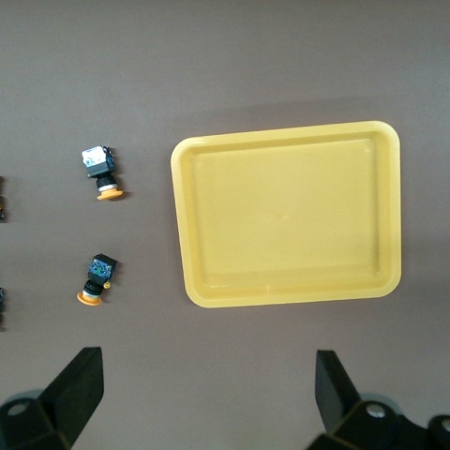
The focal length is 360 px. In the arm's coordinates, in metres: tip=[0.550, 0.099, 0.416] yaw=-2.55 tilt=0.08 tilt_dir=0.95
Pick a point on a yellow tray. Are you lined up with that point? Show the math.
Yellow tray: pixel (288, 213)
Going straight down, the gripper lands at: (248, 226)
Offset right in the picture ≈ 0.063 m
Offset up in the picture ≈ 0.020 m
Picture right, in the arm's axes = (cos(yaw), sin(yaw)) = (cos(-2.55), sin(-2.55)) = (-0.830, -0.558)
Picture up, in the arm's axes = (-sin(yaw), cos(yaw)) = (0.558, -0.830)
Move = offset right * picture right + offset up * picture up = 0.063 * (-0.830, -0.558) + 0.020 * (0.558, -0.830) = (-0.041, -0.052) m
New position = tip + move = (0.550, 0.099) + (-0.041, -0.052) = (0.509, 0.047) m
Distance to move = sqrt((-0.041)^2 + (-0.052)^2) = 0.066 m
Lined up (within 0.02 m)? 0.066 >= 0.02, so no
